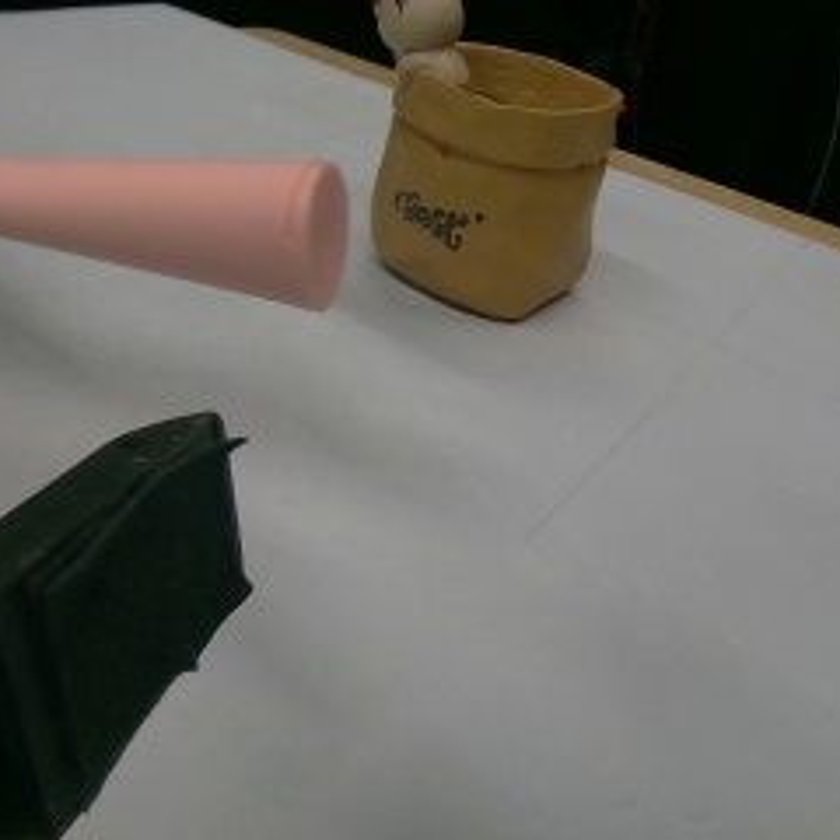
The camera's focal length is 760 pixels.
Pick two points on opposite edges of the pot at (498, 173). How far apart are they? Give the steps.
Actual span ≈ 10.2 cm
Edges: (494, 316), (498, 47)
Span in pixels = √((498 - 494)² + (316 - 47)²) = 269 px
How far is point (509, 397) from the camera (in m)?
0.240
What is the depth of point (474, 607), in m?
0.173
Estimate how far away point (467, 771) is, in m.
0.142
